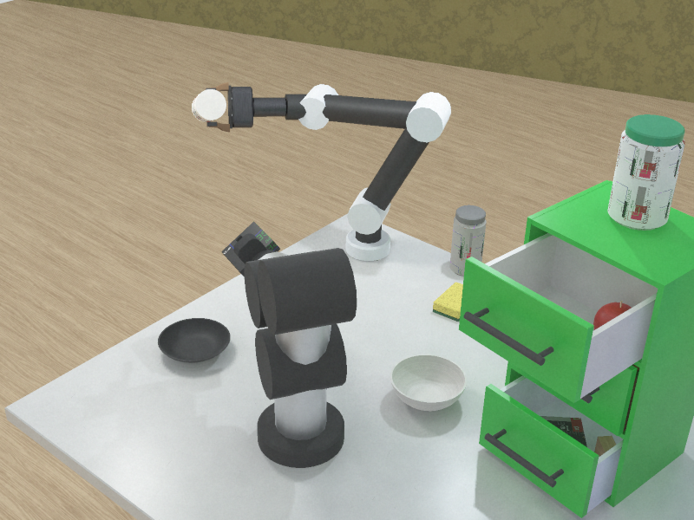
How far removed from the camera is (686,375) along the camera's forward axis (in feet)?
4.691

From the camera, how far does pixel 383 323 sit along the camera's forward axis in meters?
1.852

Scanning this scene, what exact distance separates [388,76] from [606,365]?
3.995 m

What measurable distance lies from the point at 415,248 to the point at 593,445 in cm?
67.3

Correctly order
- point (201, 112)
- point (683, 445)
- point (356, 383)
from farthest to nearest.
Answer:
1. point (201, 112)
2. point (356, 383)
3. point (683, 445)

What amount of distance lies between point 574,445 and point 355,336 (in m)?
0.543

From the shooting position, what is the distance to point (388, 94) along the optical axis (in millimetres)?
4890

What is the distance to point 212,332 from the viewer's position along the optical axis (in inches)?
70.90

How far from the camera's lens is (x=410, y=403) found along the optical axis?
1606 mm

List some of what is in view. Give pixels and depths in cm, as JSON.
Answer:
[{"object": "bowl", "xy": [428, 381], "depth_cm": 169.6}, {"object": "bottle", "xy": [208, 106], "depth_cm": 190.0}]

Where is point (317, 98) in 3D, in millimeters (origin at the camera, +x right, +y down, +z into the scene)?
(-62, -337, 2012)

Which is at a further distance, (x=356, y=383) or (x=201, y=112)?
(x=201, y=112)

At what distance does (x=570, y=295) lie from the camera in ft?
4.758

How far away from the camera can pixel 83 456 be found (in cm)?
153.2

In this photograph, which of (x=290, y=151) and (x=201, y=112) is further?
(x=290, y=151)

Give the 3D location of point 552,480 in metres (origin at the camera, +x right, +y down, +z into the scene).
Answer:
(0.298, 0.320, 1.401)

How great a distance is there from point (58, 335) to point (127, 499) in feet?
5.820

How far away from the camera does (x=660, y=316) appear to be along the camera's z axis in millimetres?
1279
